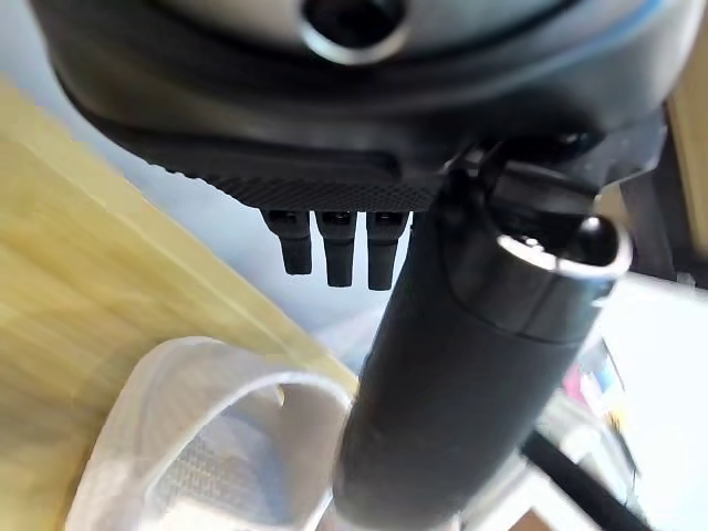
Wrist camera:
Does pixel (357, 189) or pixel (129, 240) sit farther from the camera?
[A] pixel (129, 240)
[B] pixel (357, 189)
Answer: [A]
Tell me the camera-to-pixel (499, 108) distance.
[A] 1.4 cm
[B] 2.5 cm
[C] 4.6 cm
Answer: [C]
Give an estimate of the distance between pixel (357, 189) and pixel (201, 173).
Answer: 3.1 cm
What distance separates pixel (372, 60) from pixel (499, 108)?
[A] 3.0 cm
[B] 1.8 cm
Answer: [B]
